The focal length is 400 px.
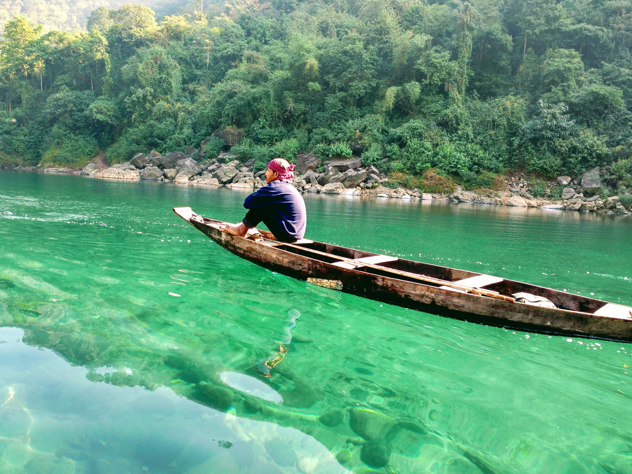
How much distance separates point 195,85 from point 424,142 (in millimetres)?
28084

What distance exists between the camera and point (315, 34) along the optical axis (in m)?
39.9

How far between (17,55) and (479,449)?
59566 millimetres

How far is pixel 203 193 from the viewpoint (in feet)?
67.9

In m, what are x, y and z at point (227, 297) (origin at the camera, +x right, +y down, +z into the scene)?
(-1.01, 0.69, 4.62)

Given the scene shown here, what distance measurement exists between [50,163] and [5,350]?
150ft

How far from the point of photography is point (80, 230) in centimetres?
810

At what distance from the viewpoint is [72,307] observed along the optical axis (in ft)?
13.0

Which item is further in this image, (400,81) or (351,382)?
(400,81)

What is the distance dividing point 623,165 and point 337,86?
19743 mm

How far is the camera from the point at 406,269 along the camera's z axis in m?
5.36

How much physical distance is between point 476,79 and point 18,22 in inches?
1947

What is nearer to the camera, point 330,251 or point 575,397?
point 575,397

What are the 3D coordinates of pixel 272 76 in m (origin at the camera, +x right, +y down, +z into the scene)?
(-3.73, -13.70, 34.41)

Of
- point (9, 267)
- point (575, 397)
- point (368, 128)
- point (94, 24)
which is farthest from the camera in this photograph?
point (94, 24)

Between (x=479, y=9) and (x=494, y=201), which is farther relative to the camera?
(x=479, y=9)

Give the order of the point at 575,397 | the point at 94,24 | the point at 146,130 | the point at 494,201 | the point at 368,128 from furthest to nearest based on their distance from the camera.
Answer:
the point at 94,24, the point at 146,130, the point at 368,128, the point at 494,201, the point at 575,397

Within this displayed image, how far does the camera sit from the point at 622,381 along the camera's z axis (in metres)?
3.19

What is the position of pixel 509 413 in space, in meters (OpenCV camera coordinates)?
(1.30, 1.18, 2.69)

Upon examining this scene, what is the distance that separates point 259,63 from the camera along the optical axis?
121 ft

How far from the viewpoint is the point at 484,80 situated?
32476 millimetres

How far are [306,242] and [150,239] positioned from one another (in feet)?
11.1

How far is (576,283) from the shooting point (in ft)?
20.3
